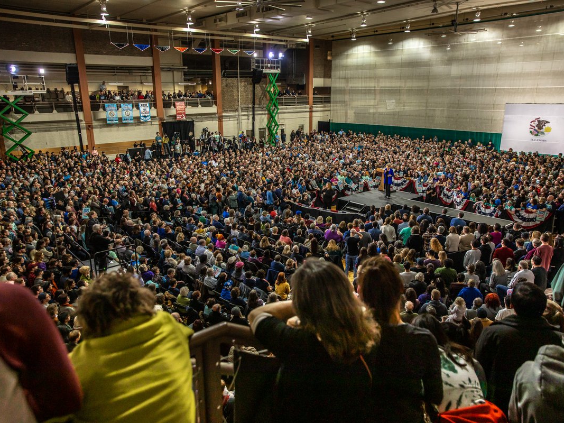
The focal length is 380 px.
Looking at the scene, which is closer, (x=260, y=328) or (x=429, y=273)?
(x=260, y=328)

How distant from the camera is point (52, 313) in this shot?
510 cm

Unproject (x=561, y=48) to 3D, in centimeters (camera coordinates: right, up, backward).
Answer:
(1397, 814, -1927)

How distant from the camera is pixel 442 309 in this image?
5213 millimetres

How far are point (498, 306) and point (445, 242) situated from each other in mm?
3474

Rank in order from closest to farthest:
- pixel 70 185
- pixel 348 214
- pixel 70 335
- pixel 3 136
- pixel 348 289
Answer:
pixel 348 289, pixel 70 335, pixel 348 214, pixel 70 185, pixel 3 136

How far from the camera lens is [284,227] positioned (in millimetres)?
10353

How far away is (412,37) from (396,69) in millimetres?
2240

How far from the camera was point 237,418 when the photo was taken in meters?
1.64

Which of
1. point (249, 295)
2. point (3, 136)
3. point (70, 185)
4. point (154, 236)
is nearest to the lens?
point (249, 295)

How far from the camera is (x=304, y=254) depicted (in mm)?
8461

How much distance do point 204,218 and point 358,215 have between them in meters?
4.55

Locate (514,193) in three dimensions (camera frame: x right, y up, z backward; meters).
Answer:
(7.35, 0.56, -12.15)

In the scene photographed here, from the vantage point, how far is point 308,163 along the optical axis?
733 inches

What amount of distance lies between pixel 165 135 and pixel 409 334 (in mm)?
24436

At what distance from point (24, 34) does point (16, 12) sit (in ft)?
9.63

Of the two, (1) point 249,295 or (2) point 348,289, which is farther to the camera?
(1) point 249,295

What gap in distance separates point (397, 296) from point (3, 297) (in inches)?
57.7

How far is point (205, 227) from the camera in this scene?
10.8 metres

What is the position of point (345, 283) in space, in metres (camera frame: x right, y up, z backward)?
(0.24, -0.28, -1.47)

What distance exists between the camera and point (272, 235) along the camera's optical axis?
9912 mm

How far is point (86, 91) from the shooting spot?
21.0 metres
